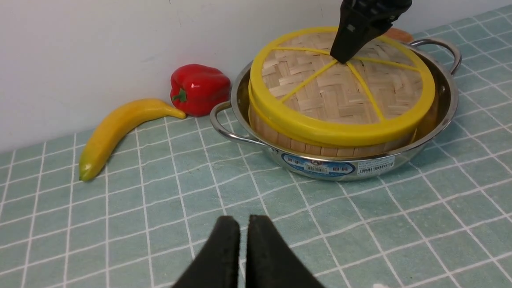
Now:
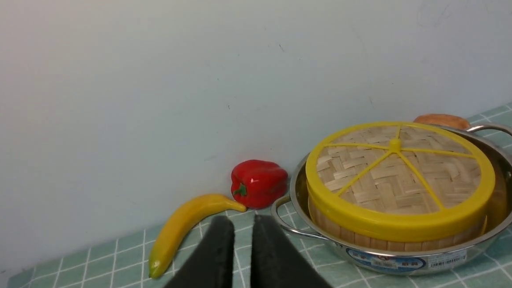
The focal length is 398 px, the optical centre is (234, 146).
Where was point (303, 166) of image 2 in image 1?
[247, 72]
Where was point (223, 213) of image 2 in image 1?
[162, 119]
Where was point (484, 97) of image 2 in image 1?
[430, 14]
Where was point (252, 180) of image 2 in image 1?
[193, 85]
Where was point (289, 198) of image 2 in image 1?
[229, 105]
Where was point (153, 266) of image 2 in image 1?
[84, 168]
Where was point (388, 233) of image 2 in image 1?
[324, 139]
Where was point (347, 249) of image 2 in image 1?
[283, 154]
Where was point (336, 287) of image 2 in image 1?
[269, 191]
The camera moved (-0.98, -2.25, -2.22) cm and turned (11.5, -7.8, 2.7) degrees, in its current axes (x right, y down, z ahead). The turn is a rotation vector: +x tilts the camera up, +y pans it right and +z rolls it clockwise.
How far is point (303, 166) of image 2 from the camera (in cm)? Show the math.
Same point in image 1: (247, 72)
Lens distortion: small
With the camera's turn undone = (247, 72) rotated by (-11.5, 7.8, -2.7) degrees = (300, 151)
Shift in y = 151 - 166 = -15 px
Pixels from centre = 151 - 146 = 5 px
Depth = (focal length * move down - pixels from centre * move ahead) / shift = (398 * (-2.25) - 5 * (-2.22)) / (-15) = (-895.5 - (-11.1)) / (-15) = -884.4 / (-15) = 59.0 cm
